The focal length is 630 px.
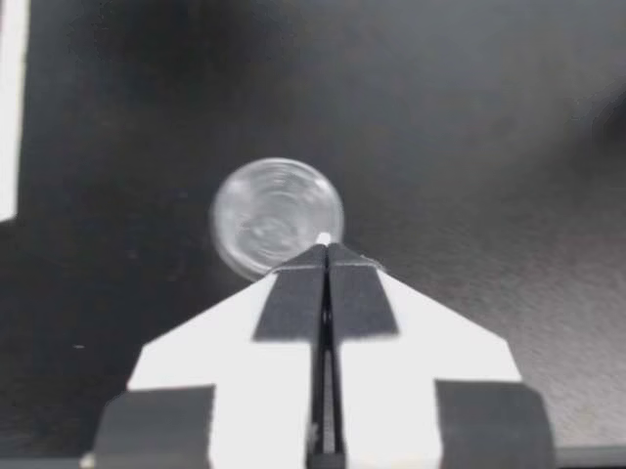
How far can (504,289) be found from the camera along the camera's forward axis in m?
0.26

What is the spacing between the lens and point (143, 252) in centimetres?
23.2

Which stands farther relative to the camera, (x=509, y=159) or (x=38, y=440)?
(x=509, y=159)

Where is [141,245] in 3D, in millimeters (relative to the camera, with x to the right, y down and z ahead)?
(-71, 5, 233)

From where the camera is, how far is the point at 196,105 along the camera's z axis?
0.833 ft

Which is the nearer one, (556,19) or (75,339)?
(75,339)

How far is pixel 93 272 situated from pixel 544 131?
0.20m

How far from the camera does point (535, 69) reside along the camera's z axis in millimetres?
293

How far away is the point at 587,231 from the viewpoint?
27.5 cm

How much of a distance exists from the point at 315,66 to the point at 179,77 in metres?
0.06

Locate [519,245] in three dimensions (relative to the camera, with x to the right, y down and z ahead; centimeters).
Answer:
(8.0, 0.6, 26.5)

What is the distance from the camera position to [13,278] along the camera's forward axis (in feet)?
0.72

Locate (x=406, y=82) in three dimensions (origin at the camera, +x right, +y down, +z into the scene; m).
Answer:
(0.033, -0.066, 0.277)

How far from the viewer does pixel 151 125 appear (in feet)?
0.81

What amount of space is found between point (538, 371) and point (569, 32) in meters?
0.17

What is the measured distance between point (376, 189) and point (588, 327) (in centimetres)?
10.7

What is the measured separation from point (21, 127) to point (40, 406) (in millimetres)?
104

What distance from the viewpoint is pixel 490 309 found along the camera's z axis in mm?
254

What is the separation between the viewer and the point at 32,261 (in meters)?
0.22

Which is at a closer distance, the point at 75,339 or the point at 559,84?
the point at 75,339
